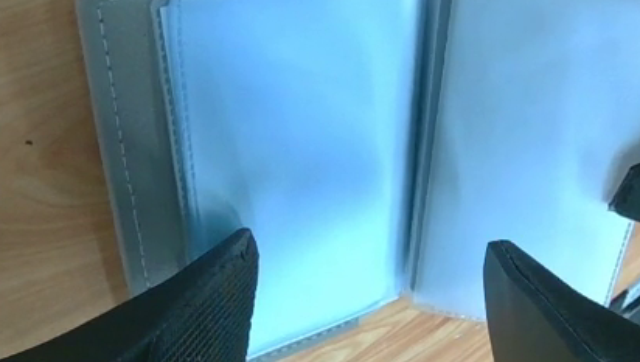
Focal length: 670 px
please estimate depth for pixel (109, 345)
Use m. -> 0.086 m
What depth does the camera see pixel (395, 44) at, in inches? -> 5.9 in
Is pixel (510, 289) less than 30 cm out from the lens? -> yes
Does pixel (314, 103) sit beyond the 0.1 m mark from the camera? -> yes
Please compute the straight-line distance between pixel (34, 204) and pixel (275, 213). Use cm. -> 4.9 cm
